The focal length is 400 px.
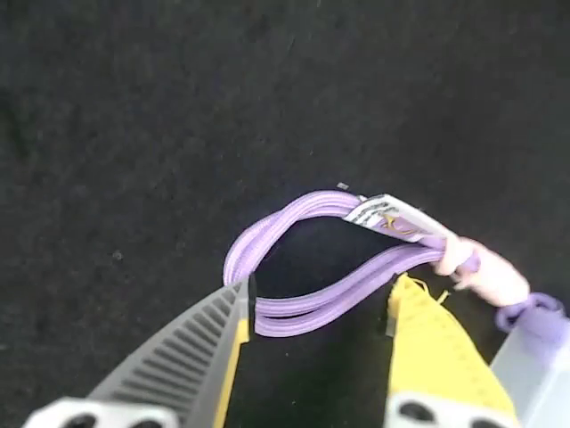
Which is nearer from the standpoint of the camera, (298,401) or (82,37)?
(82,37)

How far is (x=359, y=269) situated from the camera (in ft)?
0.516

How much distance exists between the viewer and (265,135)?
0.468 ft

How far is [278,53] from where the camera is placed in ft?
0.451

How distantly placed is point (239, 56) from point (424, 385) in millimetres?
109

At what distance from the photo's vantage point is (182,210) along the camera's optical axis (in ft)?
0.464

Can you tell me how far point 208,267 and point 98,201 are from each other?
0.044 m

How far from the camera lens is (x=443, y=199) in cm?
16.6

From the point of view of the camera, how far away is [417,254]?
156 mm

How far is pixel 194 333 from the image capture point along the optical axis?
0.322ft

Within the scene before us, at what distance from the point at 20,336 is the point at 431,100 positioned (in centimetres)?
17.0

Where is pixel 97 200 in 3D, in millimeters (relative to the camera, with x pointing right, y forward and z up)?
(-59, 134, 3)

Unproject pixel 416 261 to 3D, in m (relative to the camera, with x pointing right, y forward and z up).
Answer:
(0.054, 0.156, -0.020)

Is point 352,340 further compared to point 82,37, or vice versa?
point 352,340

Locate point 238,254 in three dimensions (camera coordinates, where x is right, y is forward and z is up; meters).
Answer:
(-0.013, 0.142, -0.016)

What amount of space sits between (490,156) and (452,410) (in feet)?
0.403

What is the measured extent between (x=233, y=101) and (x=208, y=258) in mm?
56

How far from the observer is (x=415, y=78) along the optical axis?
151 millimetres

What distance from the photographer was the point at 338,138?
0.149m
